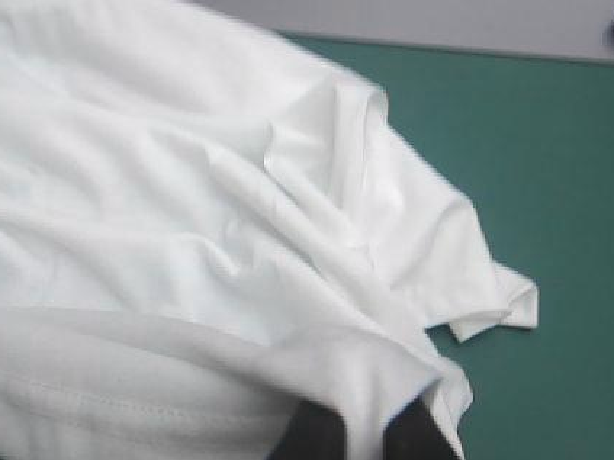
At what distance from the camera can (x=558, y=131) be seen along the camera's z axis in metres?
0.409

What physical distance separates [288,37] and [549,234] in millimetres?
198

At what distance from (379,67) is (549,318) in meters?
0.179

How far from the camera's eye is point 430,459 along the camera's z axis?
9.0 cm

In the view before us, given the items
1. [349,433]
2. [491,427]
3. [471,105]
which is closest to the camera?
[349,433]

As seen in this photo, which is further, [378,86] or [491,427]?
[378,86]

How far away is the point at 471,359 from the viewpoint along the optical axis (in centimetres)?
35.3

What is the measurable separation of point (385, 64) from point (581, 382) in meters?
0.213

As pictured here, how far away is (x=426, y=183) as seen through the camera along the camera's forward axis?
0.380m

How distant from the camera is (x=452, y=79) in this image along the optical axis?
42.6cm

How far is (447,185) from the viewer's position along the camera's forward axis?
1.264 ft

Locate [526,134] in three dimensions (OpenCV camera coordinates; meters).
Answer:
(0.126, -0.055, 0.408)

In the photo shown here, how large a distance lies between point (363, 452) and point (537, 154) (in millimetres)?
335

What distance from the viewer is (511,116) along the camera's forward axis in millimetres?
413

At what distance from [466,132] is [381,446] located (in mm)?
334

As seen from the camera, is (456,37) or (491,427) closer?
(491,427)

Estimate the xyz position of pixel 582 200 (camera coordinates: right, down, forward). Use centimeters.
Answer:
(15.2, -1.6, 38.9)

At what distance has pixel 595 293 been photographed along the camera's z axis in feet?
1.200

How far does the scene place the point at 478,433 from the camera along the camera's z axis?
0.338m

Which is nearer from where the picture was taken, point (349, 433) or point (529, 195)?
point (349, 433)

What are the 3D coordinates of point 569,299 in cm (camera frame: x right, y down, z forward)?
(13.6, 3.6, 36.5)

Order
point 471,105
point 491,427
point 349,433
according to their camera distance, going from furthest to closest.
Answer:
point 471,105 → point 491,427 → point 349,433

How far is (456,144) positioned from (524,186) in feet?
0.149
